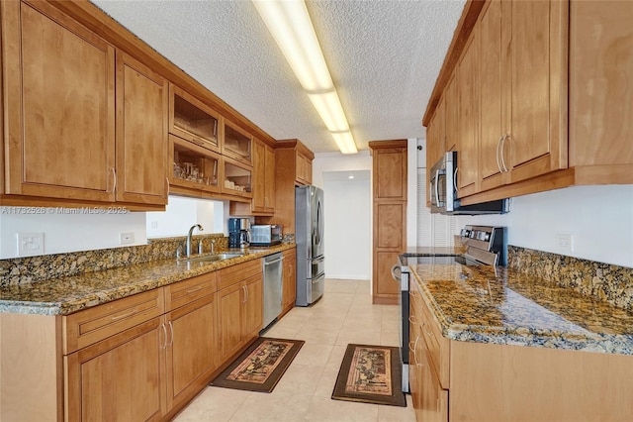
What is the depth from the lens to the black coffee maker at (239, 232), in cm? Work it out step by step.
Opposite edges: (239, 217), (239, 248)
Actual size across the view ≈ 38.6 cm
Apparent size = 248 − 217 = 31 px
Focal length ≈ 310 px
Distance = focal length × actual size / apparent size = 310 × 38.6 / 31 = 386.0 cm
